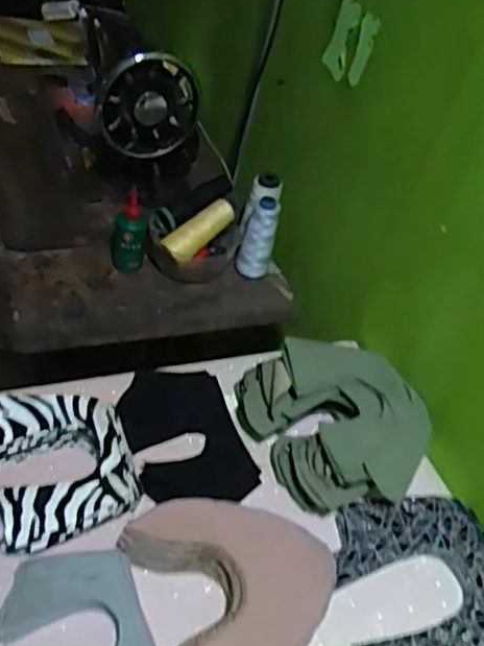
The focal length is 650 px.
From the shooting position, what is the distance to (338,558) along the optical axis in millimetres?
612

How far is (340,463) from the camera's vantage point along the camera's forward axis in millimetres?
635

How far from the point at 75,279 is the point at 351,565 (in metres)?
0.497

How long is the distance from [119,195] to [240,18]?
17.76 inches

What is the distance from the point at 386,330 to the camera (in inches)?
31.73

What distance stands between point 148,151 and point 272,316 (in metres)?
0.278

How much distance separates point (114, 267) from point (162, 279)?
67 millimetres

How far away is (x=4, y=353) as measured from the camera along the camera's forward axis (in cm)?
154.8

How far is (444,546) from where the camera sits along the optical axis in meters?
0.642

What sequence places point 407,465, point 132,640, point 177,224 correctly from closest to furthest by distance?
point 132,640, point 407,465, point 177,224

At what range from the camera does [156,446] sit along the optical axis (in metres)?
0.679

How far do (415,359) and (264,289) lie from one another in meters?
0.237

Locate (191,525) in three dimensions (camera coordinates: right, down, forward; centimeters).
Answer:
(-4.7, 18.6, 58.1)

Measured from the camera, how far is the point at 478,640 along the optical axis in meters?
0.576

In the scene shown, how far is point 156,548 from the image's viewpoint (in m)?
0.569

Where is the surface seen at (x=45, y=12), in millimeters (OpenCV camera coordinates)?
(-312, -486, 1059)

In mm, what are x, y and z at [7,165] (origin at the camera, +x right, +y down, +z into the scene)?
(-357, -238, 992)

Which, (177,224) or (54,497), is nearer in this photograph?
(54,497)

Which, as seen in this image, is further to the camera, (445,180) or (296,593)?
(445,180)

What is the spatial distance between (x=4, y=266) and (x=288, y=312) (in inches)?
15.08

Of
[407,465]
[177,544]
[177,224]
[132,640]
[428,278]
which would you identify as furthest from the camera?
[177,224]

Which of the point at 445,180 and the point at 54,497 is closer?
the point at 54,497

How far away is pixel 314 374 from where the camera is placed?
70.5 centimetres
